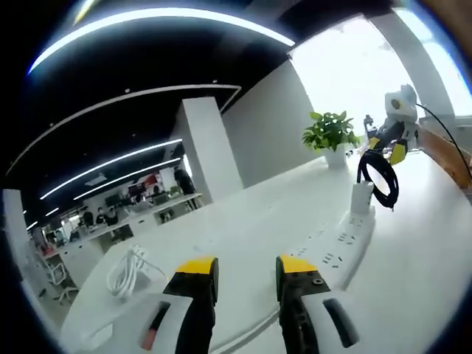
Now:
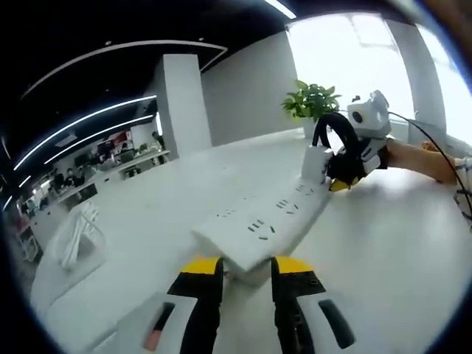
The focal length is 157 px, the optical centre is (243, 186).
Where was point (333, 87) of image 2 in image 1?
[345, 111]
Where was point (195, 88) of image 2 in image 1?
[218, 130]
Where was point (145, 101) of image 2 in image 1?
[172, 145]
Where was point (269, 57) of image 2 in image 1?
[281, 90]
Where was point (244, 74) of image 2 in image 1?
[262, 110]
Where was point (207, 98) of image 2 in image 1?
[231, 138]
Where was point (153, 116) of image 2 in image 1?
[180, 159]
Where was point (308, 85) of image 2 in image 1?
[322, 116]
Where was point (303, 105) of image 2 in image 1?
[321, 136]
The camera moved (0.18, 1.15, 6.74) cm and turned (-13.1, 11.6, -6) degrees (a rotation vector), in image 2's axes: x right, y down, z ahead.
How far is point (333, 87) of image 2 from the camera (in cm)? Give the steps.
Same point in image 1: (345, 111)
Lens distortion: too large to triangulate
Depth by eye ~ 63.9 cm
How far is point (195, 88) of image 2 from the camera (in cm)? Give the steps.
Same point in image 1: (218, 130)
Lens distortion: too large to triangulate
Depth by eye ~ 231.5 cm
